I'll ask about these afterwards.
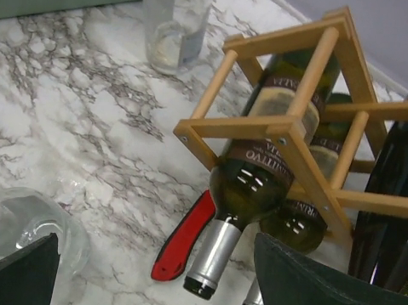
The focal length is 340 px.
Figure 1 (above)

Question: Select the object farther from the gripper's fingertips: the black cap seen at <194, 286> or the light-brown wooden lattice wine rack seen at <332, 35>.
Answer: The light-brown wooden lattice wine rack.

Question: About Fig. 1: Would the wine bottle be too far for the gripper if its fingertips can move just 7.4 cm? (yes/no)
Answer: Yes.

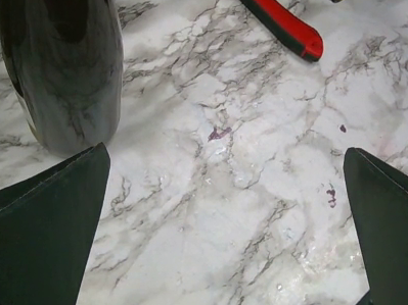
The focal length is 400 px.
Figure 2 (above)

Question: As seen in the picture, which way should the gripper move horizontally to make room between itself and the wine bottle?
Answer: Right.

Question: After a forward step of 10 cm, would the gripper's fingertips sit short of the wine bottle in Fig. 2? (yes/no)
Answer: No.

